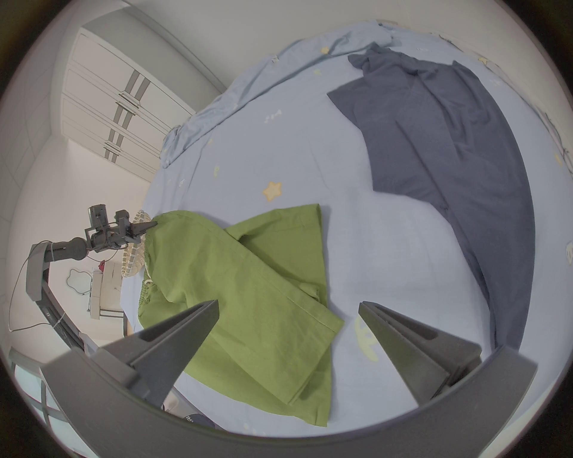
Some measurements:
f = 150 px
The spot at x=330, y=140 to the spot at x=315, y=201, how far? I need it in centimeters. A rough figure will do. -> 11
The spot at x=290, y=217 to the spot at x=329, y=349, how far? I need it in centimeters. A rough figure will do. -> 15
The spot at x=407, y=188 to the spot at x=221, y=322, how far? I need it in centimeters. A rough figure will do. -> 30
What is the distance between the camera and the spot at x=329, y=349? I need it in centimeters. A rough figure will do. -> 13
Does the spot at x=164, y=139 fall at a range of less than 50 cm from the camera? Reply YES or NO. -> NO
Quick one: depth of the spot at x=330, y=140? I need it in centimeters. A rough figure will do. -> 22
